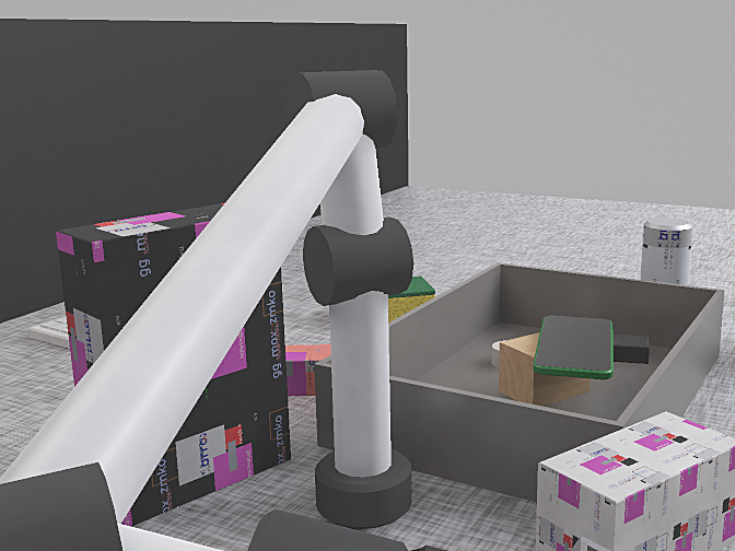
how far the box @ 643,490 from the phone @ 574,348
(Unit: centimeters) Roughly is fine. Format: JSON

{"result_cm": 28}

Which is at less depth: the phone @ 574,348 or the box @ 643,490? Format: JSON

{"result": "box"}

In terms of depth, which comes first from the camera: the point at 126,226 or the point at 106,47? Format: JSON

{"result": "point at 126,226"}

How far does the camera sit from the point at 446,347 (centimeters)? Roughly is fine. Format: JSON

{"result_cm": 94}

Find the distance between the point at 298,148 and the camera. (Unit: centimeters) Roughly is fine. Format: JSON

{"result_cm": 50}

